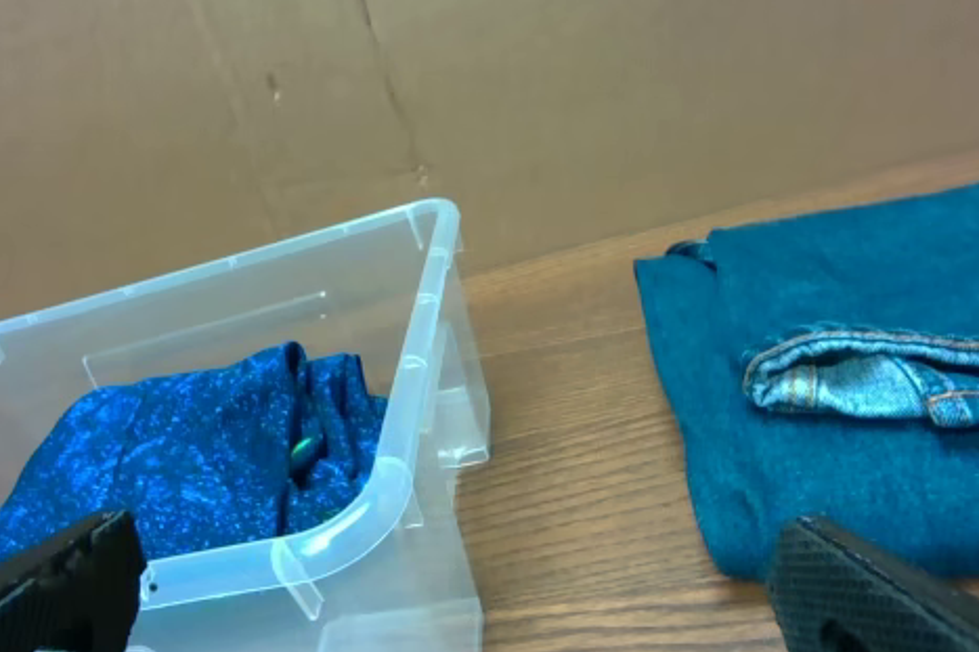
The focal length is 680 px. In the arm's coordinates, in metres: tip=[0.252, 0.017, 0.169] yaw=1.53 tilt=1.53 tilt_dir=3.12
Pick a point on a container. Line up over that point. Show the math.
Container: at (342, 598)
Spot straight below the gripper: below the picture
Error right in the picture ≈ -0.059 m
Error up in the picture ≈ 0.065 m
Picture right, in the arm's axes = (cos(yaw), sin(yaw)) = (cos(1.53), sin(1.53)) = (0.041, 0.999)
Picture up, in the arm's axes = (-sin(yaw), cos(yaw)) = (-0.999, 0.041)
Move = error right × picture right + error up × picture up = -0.059 × (0.041, 0.999) + 0.065 × (-0.999, 0.041) = (-0.067, -0.056) m
Target = tip + move = (0.252, 0.017) + (-0.067, -0.056) = (0.185, -0.039) m
Length of the move = √((-0.067)² + (-0.056)²) = 0.087 m
Lined up already (within 0.02 m)? 0.087 ≥ 0.02, so no
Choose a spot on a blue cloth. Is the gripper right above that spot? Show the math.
Blue cloth: at (892, 351)
Spot straight below the gripper: below the picture
Error right in the picture ≈ 0.148 m
Error up in the picture ≈ 0.169 m
Picture right, in the arm's axes = (cos(yaw), sin(yaw)) = (cos(1.53), sin(1.53)) = (0.041, 0.999)
Picture up, in the arm's axes = (-sin(yaw), cos(yaw)) = (-0.999, 0.041)
Move = error right × picture right + error up × picture up = 0.148 × (0.041, 0.999) + 0.169 × (-0.999, 0.041) = (-0.163, 0.155) m
Target = tip + move = (0.252, 0.017) + (-0.163, 0.155) = (0.089, 0.172) m
Length of the move = √((-0.163)² + 0.155²) = 0.225 m
Lined up (within 0.02 m)? 0.225 ≥ 0.02, so no
